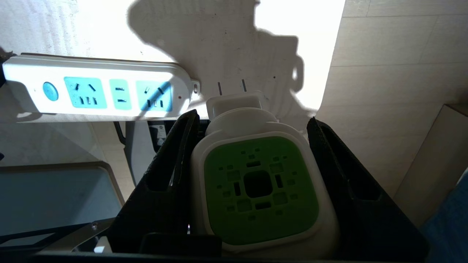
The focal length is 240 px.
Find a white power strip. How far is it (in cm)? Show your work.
Location: (74, 86)
Opposite edges: (99, 114), (102, 60)
Size in pixels = √((102 - 99)² + (114 - 60)²) = 54 px
Actual size ≈ 6.1 cm
Distance from the camera = focal length × actual size / size in pixels = 240 × 6.1 / 54 = 27.1 cm
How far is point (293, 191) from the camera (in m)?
0.080
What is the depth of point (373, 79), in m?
1.074
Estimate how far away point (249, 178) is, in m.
0.085
